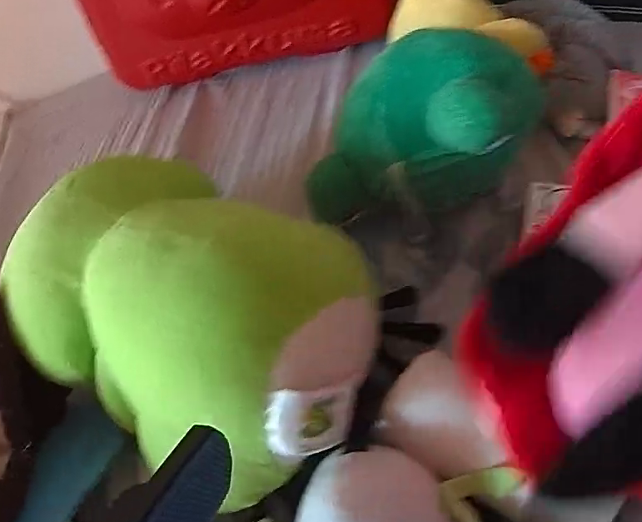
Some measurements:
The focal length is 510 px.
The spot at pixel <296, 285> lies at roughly 17.4 cm from the camera.
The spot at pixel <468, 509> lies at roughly 15.6 cm from the camera.
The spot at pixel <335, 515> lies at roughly 14.4 cm from the camera.
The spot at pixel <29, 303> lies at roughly 20.1 cm from the camera.
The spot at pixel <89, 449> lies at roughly 22.8 cm from the camera.
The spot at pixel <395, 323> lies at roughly 23.5 cm from the camera.
